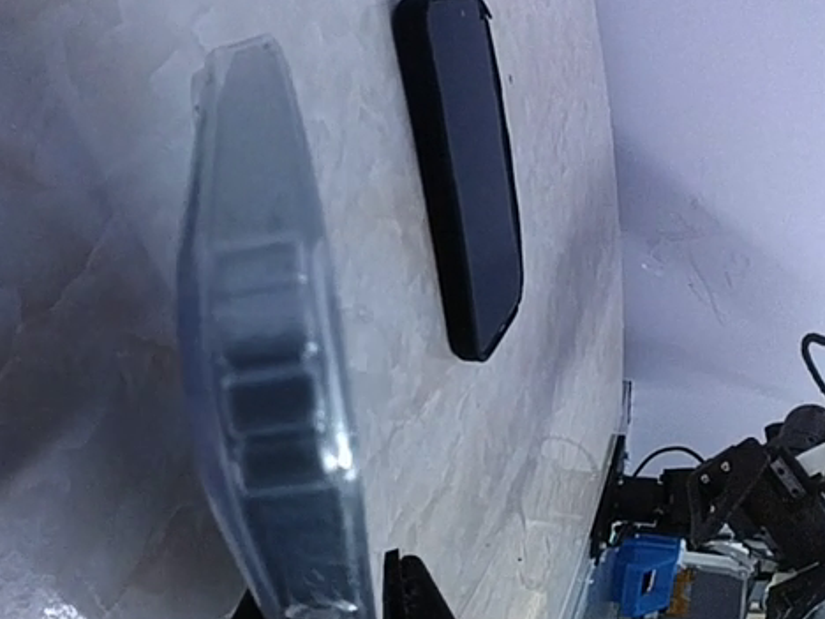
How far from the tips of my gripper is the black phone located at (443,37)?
188 millimeters
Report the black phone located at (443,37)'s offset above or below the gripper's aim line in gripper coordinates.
69 millimeters up
